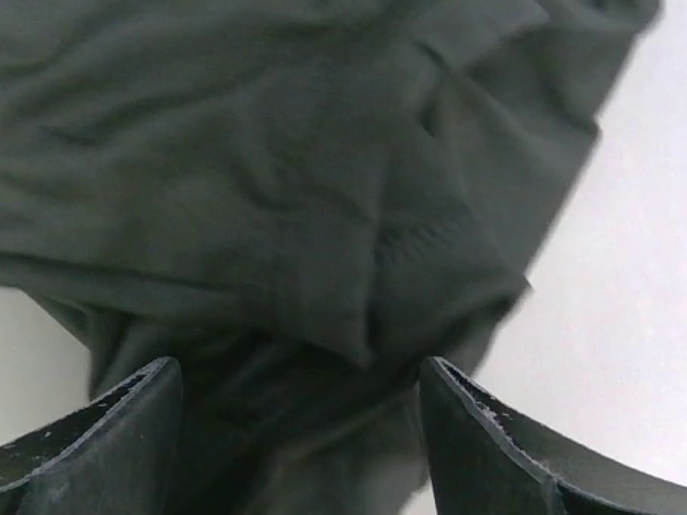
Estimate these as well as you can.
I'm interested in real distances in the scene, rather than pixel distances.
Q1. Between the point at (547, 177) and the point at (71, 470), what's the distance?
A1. Approximately 148 mm.

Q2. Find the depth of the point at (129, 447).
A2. Approximately 100 mm.

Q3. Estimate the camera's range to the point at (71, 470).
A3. Approximately 77 mm.

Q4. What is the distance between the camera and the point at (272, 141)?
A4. Approximately 125 mm.

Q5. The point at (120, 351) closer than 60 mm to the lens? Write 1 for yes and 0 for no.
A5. 0

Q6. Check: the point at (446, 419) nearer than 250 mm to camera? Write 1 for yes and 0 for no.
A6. 1

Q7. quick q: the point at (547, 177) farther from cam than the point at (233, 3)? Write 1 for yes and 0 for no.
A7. 1

